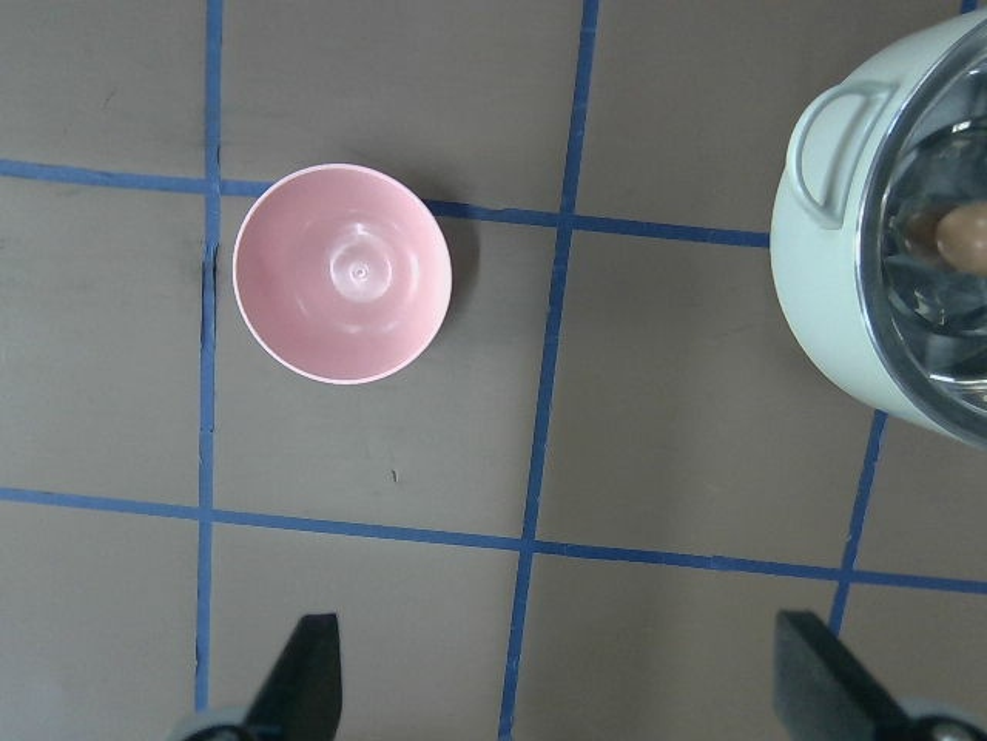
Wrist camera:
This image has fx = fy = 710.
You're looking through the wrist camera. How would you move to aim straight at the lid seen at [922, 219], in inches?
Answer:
9.7 to the right and 4.8 up
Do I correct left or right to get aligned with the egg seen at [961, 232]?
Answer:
right
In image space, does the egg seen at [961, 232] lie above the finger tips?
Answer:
yes
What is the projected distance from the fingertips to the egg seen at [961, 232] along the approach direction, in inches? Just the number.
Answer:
10.8
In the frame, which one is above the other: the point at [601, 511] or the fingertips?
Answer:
the point at [601, 511]
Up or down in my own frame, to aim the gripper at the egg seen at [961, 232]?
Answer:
up
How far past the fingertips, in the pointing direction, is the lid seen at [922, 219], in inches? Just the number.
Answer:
11.2
